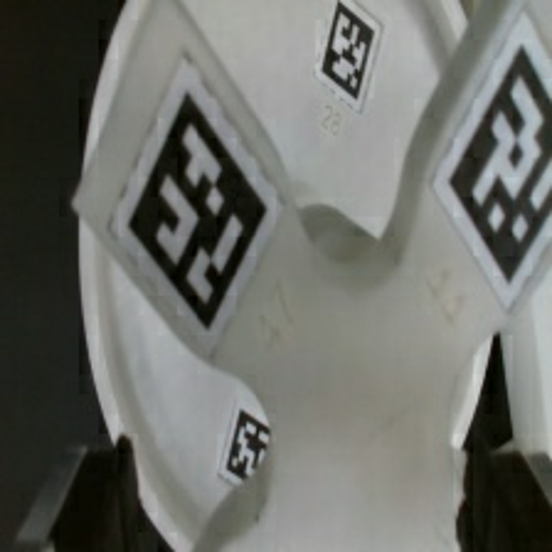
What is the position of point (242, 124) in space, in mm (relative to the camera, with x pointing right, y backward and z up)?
(-7, -76, 16)

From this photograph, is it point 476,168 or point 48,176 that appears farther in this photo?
point 48,176

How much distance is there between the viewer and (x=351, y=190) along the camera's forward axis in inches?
7.76

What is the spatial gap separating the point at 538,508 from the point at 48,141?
0.202 m

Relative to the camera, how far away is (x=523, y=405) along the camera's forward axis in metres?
0.205

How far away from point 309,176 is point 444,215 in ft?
0.378

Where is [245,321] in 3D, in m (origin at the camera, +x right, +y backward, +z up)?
(-0.007, -0.082, -0.006)

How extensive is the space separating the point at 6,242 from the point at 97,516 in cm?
15.6

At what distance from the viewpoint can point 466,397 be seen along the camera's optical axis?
202mm

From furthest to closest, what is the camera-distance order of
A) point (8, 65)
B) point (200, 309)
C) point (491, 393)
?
point (491, 393), point (8, 65), point (200, 309)

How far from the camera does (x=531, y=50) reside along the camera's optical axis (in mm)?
78

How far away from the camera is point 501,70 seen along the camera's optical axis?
0.258ft

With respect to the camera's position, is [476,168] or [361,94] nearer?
[476,168]

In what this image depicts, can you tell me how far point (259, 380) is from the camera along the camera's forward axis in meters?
0.084

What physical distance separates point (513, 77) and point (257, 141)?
5.2cm

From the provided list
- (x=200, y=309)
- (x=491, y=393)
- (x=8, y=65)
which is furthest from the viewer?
(x=491, y=393)

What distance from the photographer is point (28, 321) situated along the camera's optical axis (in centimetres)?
19.1

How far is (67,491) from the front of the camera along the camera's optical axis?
69 millimetres

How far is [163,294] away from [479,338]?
0.069 m

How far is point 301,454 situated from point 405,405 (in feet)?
0.080

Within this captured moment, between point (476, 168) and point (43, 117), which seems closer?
point (476, 168)

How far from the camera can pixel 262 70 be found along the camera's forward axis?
0.186 metres

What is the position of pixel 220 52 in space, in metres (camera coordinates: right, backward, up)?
(-0.028, -0.184, 0.058)
